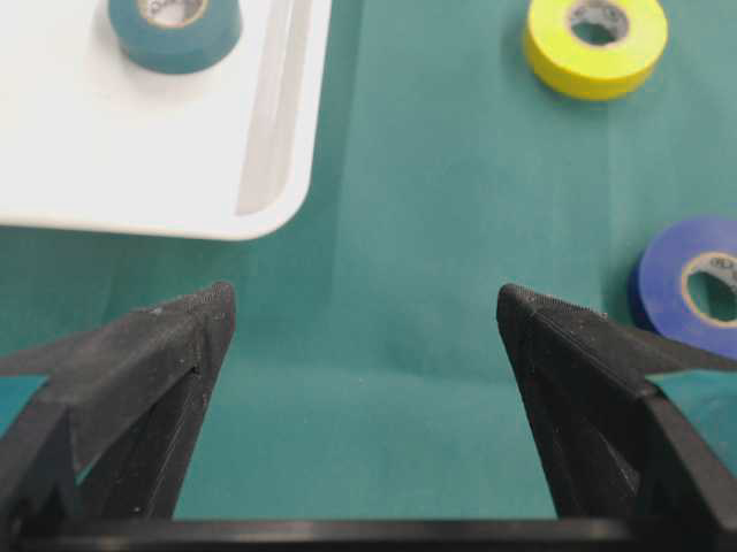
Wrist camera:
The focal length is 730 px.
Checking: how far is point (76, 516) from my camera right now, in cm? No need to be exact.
roughly 9 cm
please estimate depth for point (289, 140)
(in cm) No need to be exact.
roughly 35 cm
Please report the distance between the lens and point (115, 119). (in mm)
roughly 389 mm
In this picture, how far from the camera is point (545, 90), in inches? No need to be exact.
roughly 16 in
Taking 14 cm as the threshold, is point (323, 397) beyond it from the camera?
yep
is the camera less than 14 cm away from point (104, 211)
nope
